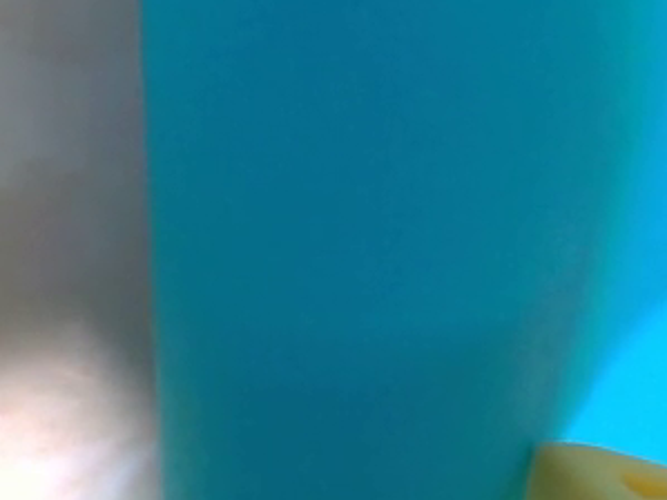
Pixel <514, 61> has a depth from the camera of 9 centimetres.
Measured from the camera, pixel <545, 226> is 10 centimetres away.
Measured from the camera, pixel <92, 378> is 9 centimetres away.
